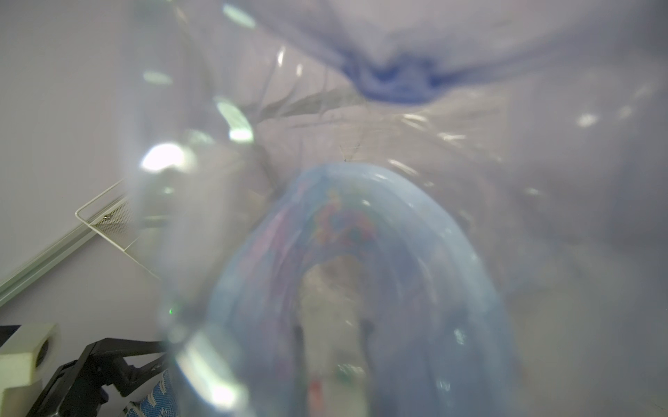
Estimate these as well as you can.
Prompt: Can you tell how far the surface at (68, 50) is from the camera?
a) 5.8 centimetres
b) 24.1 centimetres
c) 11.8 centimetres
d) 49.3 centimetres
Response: d

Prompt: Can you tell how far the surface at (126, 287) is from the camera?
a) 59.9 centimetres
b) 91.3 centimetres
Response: a

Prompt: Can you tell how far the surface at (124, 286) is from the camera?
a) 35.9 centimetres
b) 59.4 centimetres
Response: b

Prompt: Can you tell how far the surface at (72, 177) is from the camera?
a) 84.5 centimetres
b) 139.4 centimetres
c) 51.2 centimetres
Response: c

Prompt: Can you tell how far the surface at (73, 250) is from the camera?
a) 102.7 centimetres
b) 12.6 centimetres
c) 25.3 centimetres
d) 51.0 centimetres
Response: d

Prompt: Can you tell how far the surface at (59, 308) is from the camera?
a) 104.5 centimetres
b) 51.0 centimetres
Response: b

